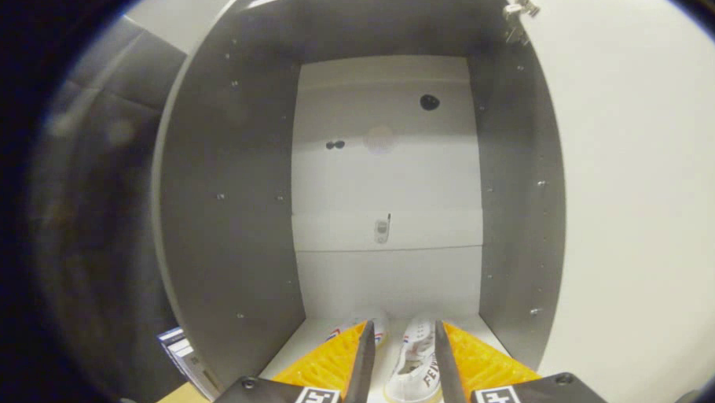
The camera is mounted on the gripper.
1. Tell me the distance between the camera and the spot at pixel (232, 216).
288 millimeters.
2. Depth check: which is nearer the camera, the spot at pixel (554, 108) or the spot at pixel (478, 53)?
The spot at pixel (554, 108).
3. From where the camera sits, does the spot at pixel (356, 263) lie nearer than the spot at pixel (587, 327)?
No.
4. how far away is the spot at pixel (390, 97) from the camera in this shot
452 millimeters.
